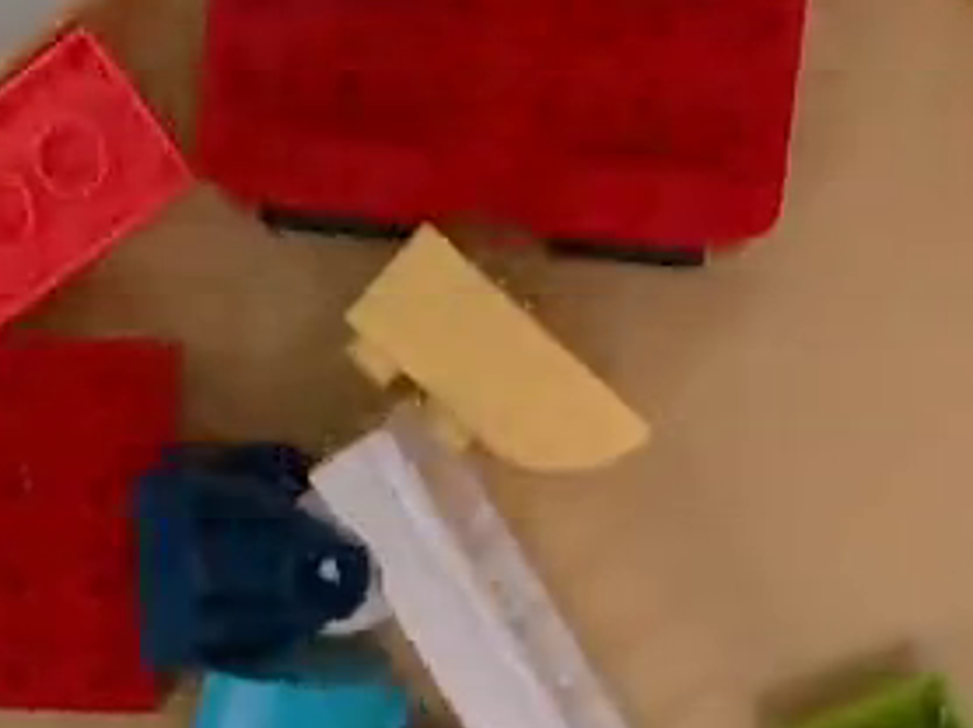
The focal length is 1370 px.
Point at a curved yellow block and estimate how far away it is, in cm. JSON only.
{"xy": [505, 386], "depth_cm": 21.8}
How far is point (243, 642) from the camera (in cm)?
22.5
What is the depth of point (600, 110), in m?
0.216
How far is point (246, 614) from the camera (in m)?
0.225
